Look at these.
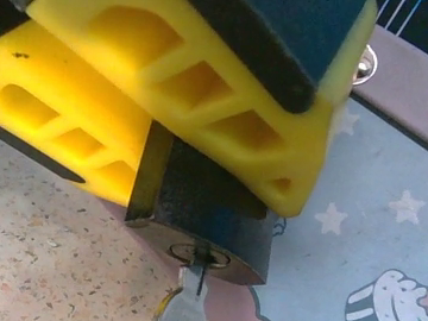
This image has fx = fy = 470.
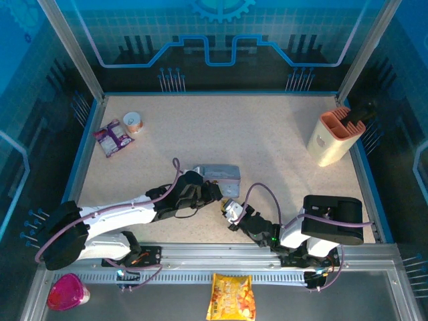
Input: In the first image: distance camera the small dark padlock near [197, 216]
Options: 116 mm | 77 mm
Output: 77 mm
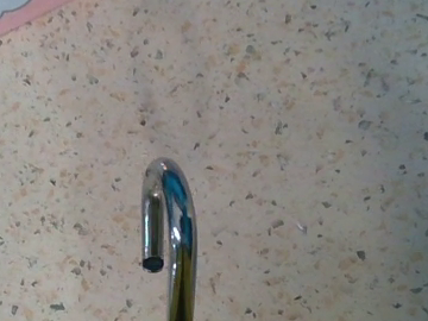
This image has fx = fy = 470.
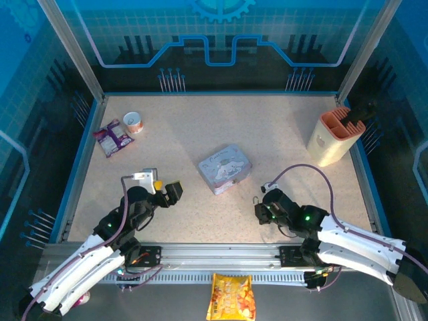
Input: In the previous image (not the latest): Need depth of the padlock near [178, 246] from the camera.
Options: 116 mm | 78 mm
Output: 78 mm
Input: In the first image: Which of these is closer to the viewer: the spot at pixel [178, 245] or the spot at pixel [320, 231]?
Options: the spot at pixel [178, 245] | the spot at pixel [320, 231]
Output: the spot at pixel [178, 245]
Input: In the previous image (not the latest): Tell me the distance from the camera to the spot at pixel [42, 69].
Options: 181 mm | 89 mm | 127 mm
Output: 181 mm
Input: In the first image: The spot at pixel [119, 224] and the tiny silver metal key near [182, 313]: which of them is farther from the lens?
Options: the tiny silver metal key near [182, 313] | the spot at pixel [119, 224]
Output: the spot at pixel [119, 224]
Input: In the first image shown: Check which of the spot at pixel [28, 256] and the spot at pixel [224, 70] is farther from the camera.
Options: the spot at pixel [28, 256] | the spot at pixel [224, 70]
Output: the spot at pixel [28, 256]
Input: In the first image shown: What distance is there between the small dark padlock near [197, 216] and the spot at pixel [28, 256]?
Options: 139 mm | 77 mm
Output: 139 mm
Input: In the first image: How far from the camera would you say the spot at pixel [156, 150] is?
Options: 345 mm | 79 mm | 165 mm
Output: 79 mm
